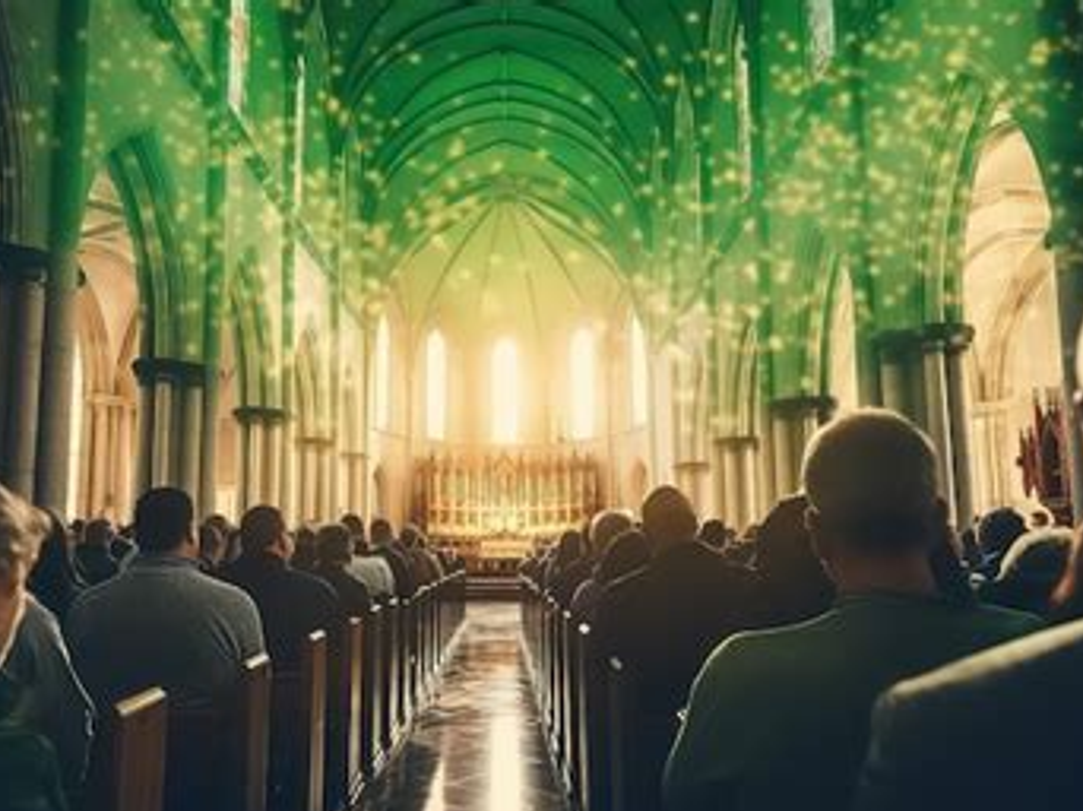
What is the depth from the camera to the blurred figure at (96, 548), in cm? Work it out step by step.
Opposite edges: (92, 518), (99, 582)
Physical size across the view ≈ 38.4 cm
Size in the image = √((99 - 92)² + (582 - 518)²) = 64 px
Focal length ≈ 1020 px
Depth = focal length × physical size / size in the image = 1020 × 38.4 / 64 = 612.0 cm
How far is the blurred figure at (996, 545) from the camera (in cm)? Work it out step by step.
Opposite edges: (1019, 512), (977, 572)
Physical size across the view ≈ 38.4 cm
Size in the image = √((1019 - 977)² + (572 - 512)²) = 73 px
Depth = focal length × physical size / size in the image = 1020 × 38.4 / 73 = 536.5 cm
